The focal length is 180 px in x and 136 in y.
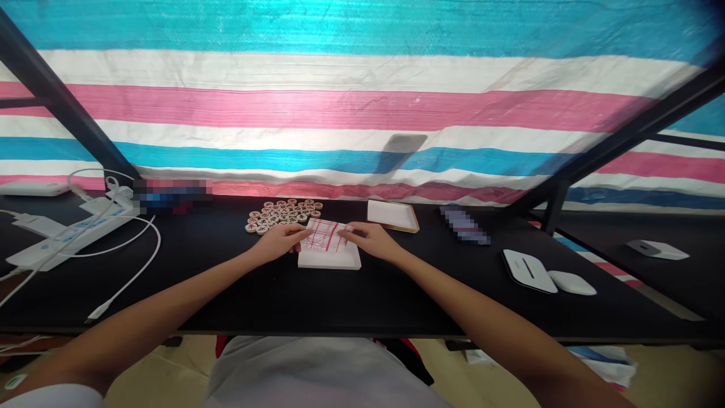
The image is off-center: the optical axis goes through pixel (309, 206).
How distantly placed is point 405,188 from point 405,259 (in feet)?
0.936

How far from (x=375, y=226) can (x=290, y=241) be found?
0.158 m

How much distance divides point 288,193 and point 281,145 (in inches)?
8.21

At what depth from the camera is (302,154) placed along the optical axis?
0.390 meters

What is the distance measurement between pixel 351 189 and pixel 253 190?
0.938 feet

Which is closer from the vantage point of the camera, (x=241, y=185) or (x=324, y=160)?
(x=324, y=160)

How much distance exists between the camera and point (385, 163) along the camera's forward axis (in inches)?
15.79

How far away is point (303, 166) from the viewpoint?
422mm

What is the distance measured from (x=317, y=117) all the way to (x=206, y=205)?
0.421 meters

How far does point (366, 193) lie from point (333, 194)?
0.311ft

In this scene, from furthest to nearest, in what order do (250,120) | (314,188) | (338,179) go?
(314,188) → (338,179) → (250,120)

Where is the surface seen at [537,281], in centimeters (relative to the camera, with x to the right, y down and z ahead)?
(44.5, 19.5, 35.1)

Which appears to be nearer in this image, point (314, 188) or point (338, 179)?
point (338, 179)

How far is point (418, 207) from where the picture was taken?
60.1cm

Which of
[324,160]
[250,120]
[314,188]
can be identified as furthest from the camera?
[314,188]

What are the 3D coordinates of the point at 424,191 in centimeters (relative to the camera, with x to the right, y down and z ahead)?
(34.3, -5.3, 52.7)

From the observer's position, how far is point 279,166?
1.406 feet

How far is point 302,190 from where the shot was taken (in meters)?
0.531

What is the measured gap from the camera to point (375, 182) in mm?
470

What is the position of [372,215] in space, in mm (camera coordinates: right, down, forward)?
(164, 36, 457)

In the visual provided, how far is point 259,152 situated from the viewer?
39.4 cm

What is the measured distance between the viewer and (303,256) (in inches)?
13.23

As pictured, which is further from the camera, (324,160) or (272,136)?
(324,160)
